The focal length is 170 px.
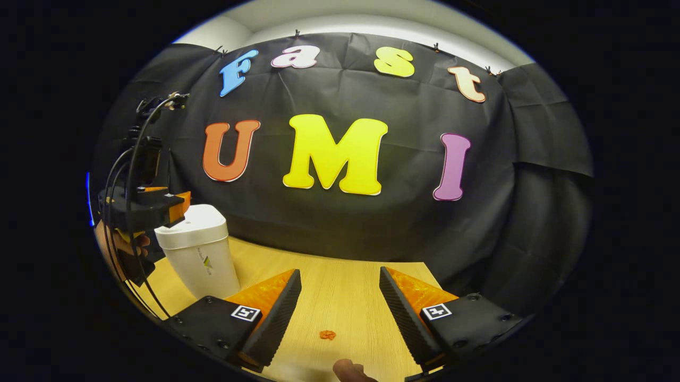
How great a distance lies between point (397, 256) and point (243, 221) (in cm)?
70.0

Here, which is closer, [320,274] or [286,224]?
[320,274]

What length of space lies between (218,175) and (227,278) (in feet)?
1.694

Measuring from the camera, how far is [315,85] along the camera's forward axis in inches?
22.24

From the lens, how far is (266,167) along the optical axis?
0.600 m

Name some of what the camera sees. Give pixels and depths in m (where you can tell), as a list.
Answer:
- table (340, 280): 0.548 m
- bin (197, 252)

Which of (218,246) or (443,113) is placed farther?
(443,113)

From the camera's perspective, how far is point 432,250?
63.6 cm

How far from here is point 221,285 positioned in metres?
0.336

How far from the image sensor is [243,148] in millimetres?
600

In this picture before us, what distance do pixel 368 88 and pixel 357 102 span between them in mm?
102

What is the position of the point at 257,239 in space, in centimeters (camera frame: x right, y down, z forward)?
(-38.0, 22.6, 68.5)

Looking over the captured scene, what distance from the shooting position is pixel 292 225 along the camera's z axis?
2.102ft

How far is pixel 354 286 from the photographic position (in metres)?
0.520

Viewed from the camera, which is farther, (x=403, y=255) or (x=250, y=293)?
(x=403, y=255)

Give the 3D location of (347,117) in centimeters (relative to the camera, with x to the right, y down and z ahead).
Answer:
(2.4, -33.1, 57.0)

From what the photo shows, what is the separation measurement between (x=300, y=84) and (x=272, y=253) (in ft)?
2.759

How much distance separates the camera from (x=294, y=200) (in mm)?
617
